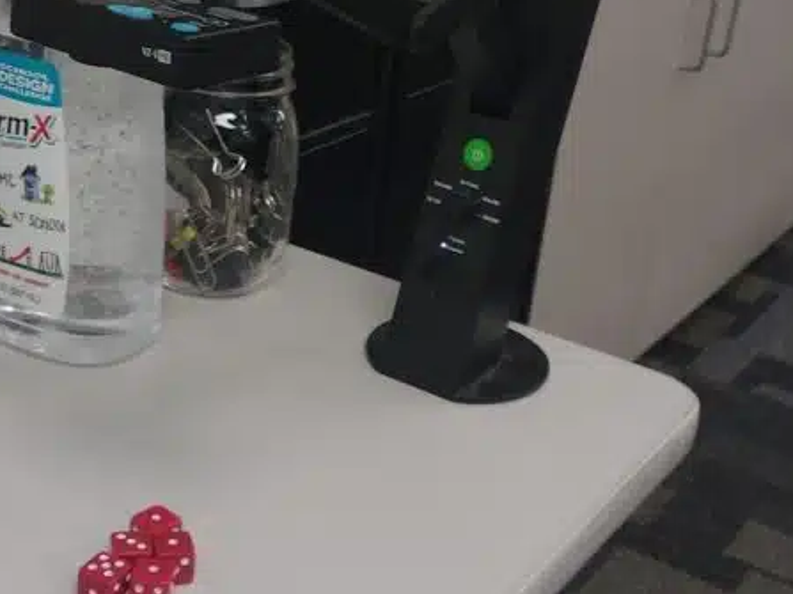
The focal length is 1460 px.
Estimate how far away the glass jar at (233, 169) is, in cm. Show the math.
Edge pixels: (285, 43), (174, 290)
Real size ≈ 13.6 cm
Size in pixels = √((285 − 174)² + (290 − 43)²) = 271 px
Depth = focal length × real size ÷ size in pixels = 1460 × 13.6 ÷ 271 = 73.3 cm
